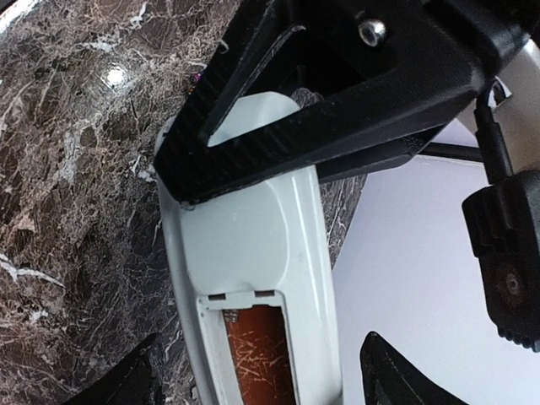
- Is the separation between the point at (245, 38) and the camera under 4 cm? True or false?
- False.
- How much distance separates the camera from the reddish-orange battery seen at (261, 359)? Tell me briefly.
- About 7.8 cm from the camera.
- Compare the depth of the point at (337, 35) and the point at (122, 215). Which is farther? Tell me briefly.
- The point at (122, 215) is more distant.
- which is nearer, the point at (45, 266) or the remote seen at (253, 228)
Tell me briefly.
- The remote seen at (253, 228) is closer.
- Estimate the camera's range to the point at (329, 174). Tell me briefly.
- Roughly 9.2 cm.
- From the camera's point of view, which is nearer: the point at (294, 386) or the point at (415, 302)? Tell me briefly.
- It's the point at (294, 386).
